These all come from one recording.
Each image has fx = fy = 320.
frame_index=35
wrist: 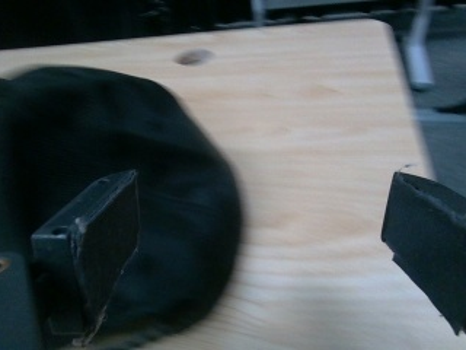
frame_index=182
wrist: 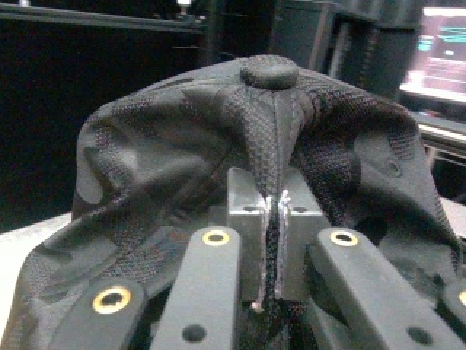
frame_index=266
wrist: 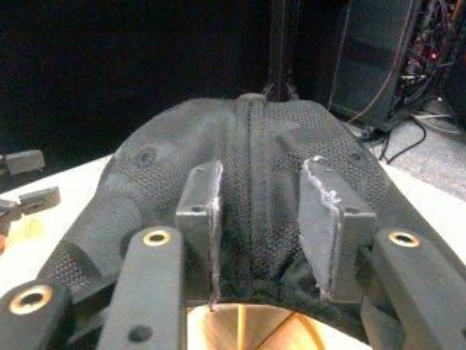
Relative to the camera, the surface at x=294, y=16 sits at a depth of 1391 mm.
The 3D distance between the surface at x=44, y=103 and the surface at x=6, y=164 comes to 667 mm.
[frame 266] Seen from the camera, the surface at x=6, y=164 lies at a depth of 395 mm.
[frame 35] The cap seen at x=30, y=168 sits 149 mm from the camera.
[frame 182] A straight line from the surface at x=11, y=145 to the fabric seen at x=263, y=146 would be 1092 mm long.
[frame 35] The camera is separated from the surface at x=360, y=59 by 355 mm.
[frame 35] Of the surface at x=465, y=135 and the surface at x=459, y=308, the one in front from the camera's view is the surface at x=459, y=308.
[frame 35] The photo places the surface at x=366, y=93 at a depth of 305 mm.
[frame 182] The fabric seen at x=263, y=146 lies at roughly 98 mm from the camera.
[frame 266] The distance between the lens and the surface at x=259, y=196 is 115 mm.
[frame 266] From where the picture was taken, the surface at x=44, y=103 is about 958 mm away.
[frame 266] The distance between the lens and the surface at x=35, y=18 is 843 mm.
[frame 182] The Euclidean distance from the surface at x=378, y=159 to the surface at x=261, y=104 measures 61 mm.
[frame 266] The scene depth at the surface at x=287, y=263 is 111 mm.
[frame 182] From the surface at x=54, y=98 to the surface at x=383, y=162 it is 1087 mm.
